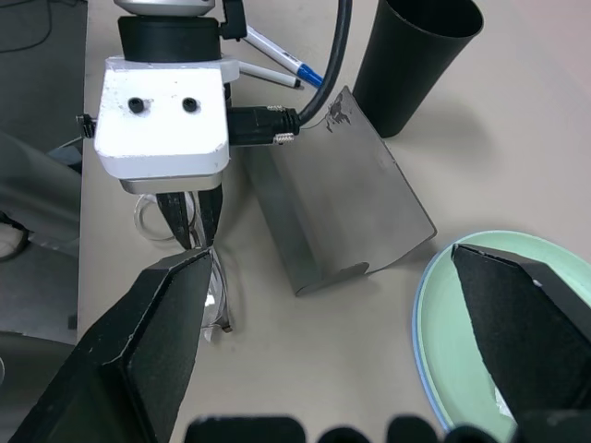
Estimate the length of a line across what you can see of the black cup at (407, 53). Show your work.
Real span: about 6.2 cm
Opposite edges: (373, 26), (438, 78)
Span in the image = sqrt((438 - 373)^2 + (78 - 26)^2) = 83 px
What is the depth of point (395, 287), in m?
0.263
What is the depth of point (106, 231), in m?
0.253
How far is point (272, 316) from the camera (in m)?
0.241
